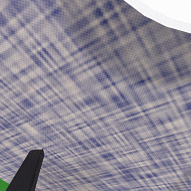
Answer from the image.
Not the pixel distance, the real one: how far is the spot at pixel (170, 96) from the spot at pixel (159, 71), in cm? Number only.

1.8

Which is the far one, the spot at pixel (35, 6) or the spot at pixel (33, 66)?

spot at pixel (33, 66)

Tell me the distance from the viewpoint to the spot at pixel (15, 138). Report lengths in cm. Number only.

16.1

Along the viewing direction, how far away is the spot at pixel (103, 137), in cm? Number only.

14.3

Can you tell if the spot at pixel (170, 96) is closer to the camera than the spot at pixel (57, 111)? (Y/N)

Y

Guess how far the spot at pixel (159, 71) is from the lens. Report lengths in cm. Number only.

10.1

